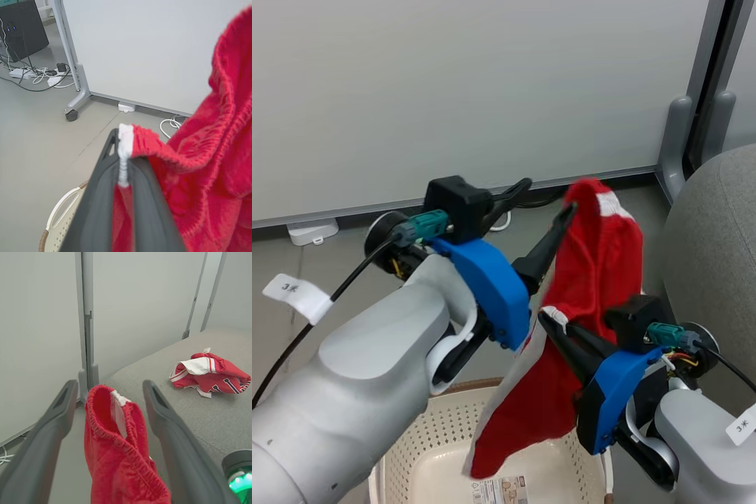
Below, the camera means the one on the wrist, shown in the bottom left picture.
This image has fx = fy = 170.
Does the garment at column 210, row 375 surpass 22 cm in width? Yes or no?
no

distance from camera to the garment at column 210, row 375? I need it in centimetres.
44.5 cm from the camera.

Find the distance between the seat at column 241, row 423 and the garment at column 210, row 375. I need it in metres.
About 0.134 m apart.

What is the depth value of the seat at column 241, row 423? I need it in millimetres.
Looks like 389 mm.

